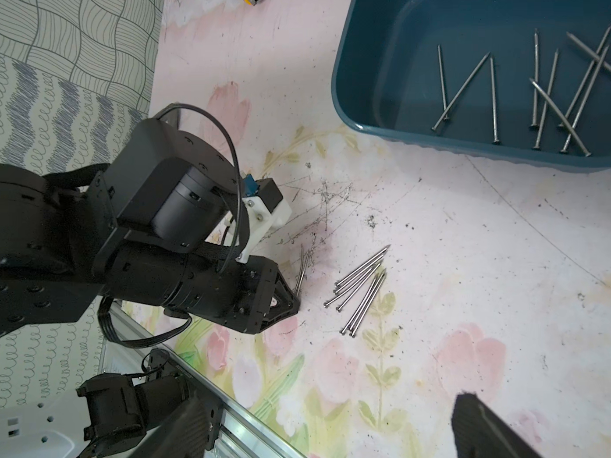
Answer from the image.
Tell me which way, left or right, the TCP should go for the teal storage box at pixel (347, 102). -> Right
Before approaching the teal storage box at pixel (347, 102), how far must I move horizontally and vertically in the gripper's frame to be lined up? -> 17 mm to the right, 76 mm up
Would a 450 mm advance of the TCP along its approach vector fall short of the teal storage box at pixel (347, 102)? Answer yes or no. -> No
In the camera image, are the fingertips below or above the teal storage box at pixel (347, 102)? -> Below
